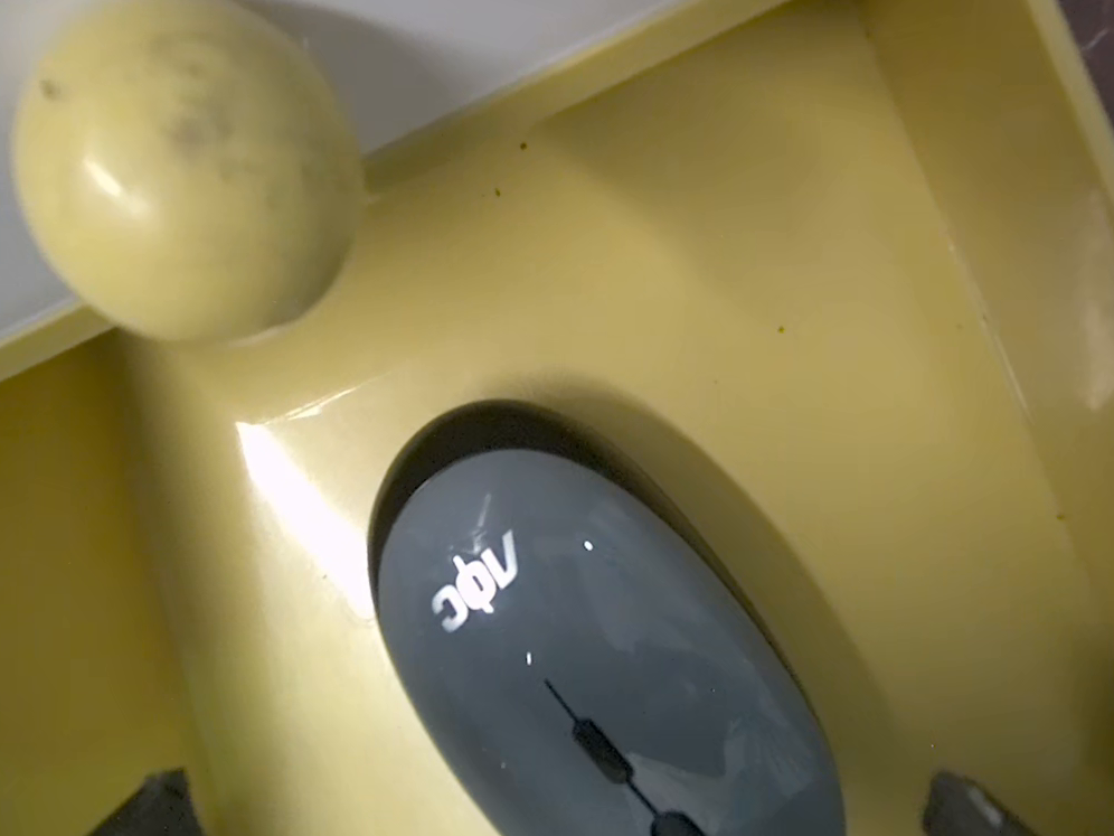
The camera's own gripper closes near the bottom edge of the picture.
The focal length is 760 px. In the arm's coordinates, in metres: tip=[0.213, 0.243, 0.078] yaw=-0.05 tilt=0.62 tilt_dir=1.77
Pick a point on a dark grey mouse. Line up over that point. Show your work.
Dark grey mouse: pixel (605, 728)
Going straight down, the gripper lands at: (592, 737)
Offset right in the image ≈ 0.002 m
Offset up in the image ≈ 0.001 m
Image right, in the arm's axes = (cos(yaw), sin(yaw)) = (cos(-0.05), sin(-0.05)) = (0.999, -0.050)
Image up, in the arm's axes = (-sin(yaw), cos(yaw)) = (0.050, 0.999)
Move = offset right · image right + offset up · image up = 0.002 · (0.999, -0.050) + 0.001 · (0.050, 0.999) = (0.002, 0.001) m
New position = tip + move = (0.213, 0.243) + (0.002, 0.001) = (0.215, 0.244) m
Length of the move = √(0.002² + 0.001²) = 0.002 m
Lined up already (within 0.02 m)? 0.002 < 0.02, so yes
